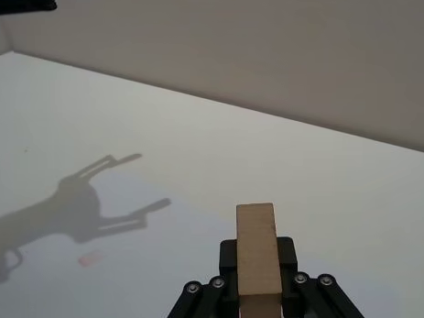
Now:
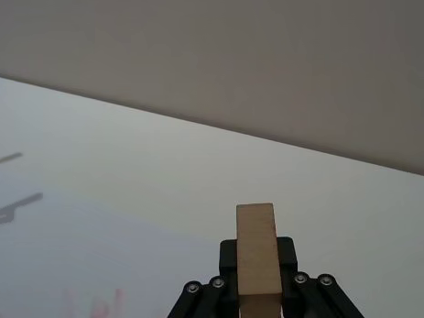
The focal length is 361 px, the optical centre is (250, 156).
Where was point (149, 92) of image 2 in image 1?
[264, 90]
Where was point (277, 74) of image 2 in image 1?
[422, 72]
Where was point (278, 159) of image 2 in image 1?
[418, 168]
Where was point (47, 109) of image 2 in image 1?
[157, 107]
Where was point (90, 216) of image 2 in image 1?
[223, 227]
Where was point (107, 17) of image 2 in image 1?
[226, 11]
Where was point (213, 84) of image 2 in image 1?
[340, 83]
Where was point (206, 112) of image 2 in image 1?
[327, 113]
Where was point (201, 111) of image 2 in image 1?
[322, 112]
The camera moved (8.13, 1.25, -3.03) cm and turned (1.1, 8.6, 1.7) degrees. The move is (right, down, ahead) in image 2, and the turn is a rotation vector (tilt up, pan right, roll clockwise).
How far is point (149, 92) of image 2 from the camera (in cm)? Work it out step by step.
In image 1: (264, 90)
Lens distortion: small
With the camera's turn undone = (264, 90) rotated by (-1.1, -8.6, -1.7) degrees = (208, 97)
Shift in x = 208 − 149 = 59 px
Pixels from centre = 208 − 250 = -42 px
Depth = (focal length × move right − pixels from centre × move ahead) / shift = (361 × 8.13 − (-42) × (-3.03)) / 59 = (2934.93 − 127.26) / 59 = 2807.67 / 59 = 47.6 cm
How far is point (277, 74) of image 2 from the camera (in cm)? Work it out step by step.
In image 1: (422, 72)
Lens distortion: small
With the camera's turn undone = (422, 72) rotated by (-1.1, -8.6, -1.7) degrees = (357, 80)
Shift in x = 357 − 277 = 80 px
Pixels from centre = 357 − 250 = 107 px
Depth = (focal length × move right − pixels from centre × move ahead) / shift = (361 × 8.13 − 107 × (-3.03)) / 80 = (2934.93 − (-324.21)) / 80 = 3259.14 / 80 = 40.7 cm
